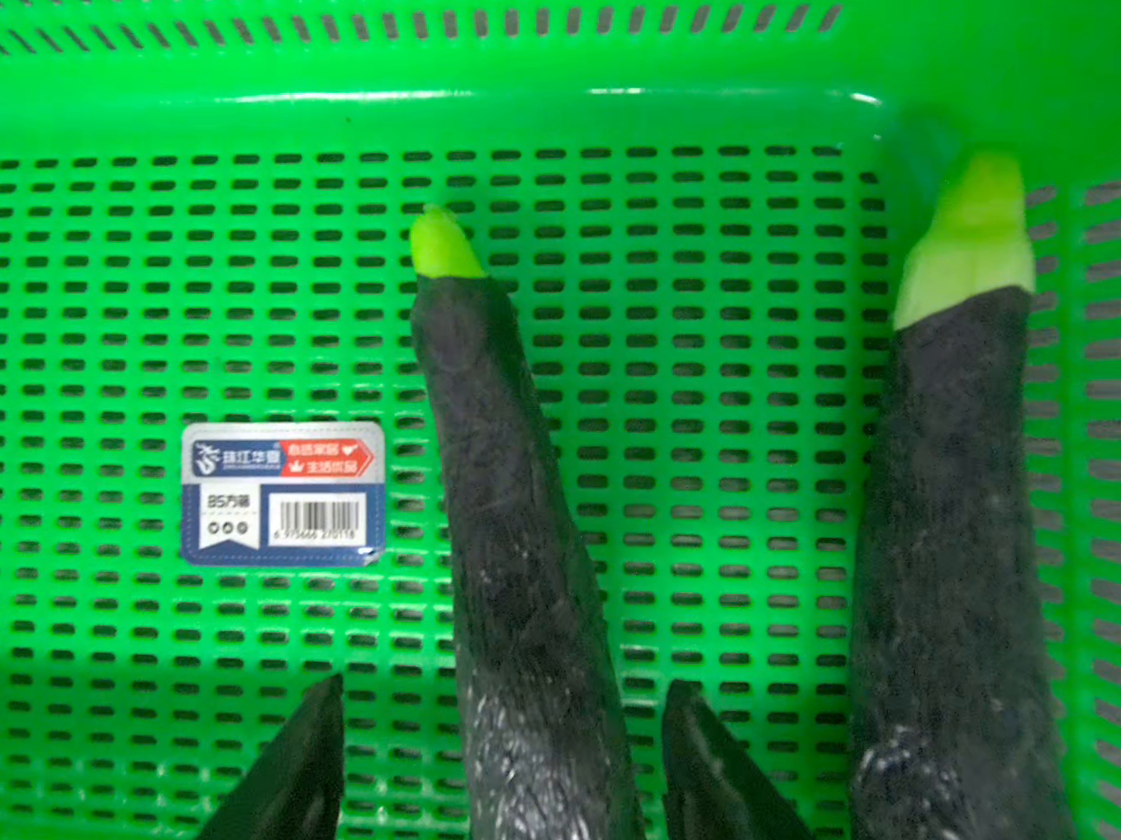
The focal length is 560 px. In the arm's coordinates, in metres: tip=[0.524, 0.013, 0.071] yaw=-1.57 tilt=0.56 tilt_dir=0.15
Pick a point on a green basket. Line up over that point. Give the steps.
Green basket: at (91, 277)
Spot straight below the gripper: (530, 620)
Error right in the picture ≈ -0.122 m
Error up in the picture ≈ 0.083 m
Picture right, in the arm's axes = (cos(yaw), sin(yaw)) = (cos(-1.57), sin(-1.57)) = (0.001, -1.000)
Picture up, in the arm's axes = (-sin(yaw), cos(yaw)) = (1.000, 0.001)
Move = error right × picture right + error up × picture up = -0.122 × (0.001, -1.000) + 0.083 × (1.000, 0.001) = (0.083, 0.122) m
New position = tip + move = (0.524, 0.013) + (0.083, 0.122) = (0.607, 0.135) m
Distance to move = √(0.083² + 0.122²) = 0.148 m
Lined up to begin with (within 0.02 m)? 0.148 ≥ 0.02, so no
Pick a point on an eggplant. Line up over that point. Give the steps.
Eggplant: at (519, 533)
Spot straight below the gripper: (530, 620)
Error right in the picture ≈ 0.000 m
Error up in the picture ≈ 0.026 m
Picture right, in the arm's axes = (cos(yaw), sin(yaw)) = (cos(-1.57), sin(-1.57)) = (0.001, -1.000)
Picture up, in the arm's axes = (-sin(yaw), cos(yaw)) = (1.000, 0.001)
Move = error right × picture right + error up × picture up = 0.000 × (0.001, -1.000) + 0.026 × (1.000, 0.001) = (0.026, 0.000) m
New position = tip + move = (0.524, 0.013) + (0.026, 0.000) = (0.550, 0.013) m
Distance to move = √(0.026² + 0.000²) = 0.026 m
Lined up to begin with (within 0.02 m)? 0.026 ≥ 0.02, so no
